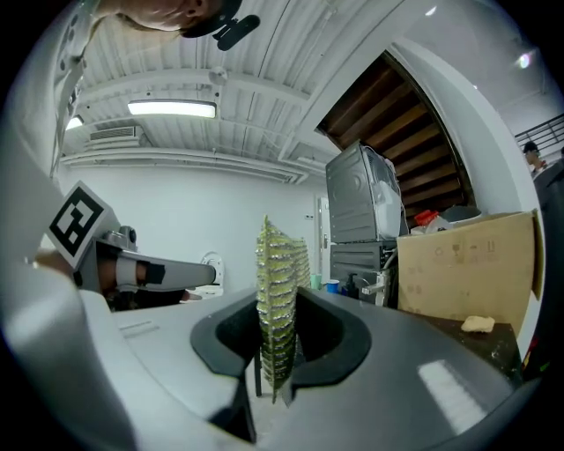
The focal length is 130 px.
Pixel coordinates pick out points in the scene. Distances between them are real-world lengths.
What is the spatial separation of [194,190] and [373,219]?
2622 mm

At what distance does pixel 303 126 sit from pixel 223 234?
2.076 metres

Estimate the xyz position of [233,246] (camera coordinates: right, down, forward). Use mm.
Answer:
(-885, 451, 2193)

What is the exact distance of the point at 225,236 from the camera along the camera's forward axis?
2.163m

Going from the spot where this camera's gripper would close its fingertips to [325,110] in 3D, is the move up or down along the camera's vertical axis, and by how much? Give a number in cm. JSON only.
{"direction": "up", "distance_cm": 134.3}

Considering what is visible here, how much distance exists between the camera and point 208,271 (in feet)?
0.419

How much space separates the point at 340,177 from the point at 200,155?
212.7 centimetres

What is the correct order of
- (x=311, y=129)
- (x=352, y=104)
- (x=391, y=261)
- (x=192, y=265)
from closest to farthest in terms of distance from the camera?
(x=192, y=265) < (x=391, y=261) < (x=352, y=104) < (x=311, y=129)

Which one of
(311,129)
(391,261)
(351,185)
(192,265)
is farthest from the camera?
(311,129)

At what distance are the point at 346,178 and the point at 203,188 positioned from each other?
7.552 ft

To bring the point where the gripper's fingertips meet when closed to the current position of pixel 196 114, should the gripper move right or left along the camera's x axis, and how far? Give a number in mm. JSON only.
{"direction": "left", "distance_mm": 1004}

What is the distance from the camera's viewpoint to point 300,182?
112.57 inches

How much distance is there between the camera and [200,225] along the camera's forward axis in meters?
2.030

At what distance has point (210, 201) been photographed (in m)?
2.166

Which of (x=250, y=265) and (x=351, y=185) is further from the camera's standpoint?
(x=250, y=265)

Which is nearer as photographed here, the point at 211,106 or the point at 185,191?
the point at 211,106

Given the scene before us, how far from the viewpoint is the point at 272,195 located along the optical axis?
268.2 cm

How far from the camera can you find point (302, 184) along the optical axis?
302.5 cm

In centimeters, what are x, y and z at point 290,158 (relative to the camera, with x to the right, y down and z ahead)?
(9.7, -111.4, 224.5)

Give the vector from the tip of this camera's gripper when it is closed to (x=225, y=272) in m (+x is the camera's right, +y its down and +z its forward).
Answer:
(-1.006, 0.836, 1.943)

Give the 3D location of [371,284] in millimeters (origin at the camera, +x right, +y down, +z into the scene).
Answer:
(587, 440, 755)

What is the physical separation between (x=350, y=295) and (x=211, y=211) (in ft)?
7.606

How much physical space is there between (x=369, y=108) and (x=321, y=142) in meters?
0.817

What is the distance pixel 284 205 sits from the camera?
274.1cm

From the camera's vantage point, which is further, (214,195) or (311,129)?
(214,195)

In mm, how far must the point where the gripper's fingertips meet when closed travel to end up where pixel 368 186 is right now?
1022

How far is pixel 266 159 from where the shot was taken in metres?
2.594
